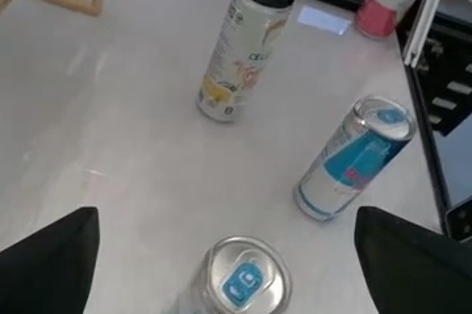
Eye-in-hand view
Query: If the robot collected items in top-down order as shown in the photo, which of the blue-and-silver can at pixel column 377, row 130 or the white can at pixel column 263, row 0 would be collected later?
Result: The blue-and-silver can
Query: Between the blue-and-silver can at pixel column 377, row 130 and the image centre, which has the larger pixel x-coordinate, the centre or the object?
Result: The object
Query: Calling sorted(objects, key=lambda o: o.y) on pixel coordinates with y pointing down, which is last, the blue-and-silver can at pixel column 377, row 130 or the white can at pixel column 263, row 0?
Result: The blue-and-silver can
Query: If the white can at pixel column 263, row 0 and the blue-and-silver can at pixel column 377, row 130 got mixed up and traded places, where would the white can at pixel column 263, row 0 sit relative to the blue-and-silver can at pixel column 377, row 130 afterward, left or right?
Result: Right
